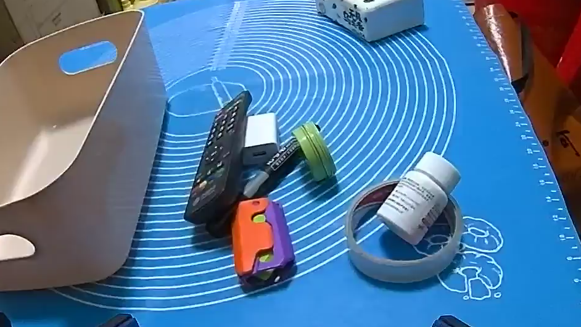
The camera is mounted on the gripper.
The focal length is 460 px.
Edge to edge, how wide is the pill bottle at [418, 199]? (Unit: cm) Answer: About 3.7 cm.
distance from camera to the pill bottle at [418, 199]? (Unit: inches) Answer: About 12.2 in.
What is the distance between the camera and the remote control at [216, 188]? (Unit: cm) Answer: About 35.0 cm.
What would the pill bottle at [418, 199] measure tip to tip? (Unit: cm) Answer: About 6.4 cm.
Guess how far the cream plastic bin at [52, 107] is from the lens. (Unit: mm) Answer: About 526 mm.
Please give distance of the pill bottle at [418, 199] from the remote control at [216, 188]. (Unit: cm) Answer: About 15.1 cm.
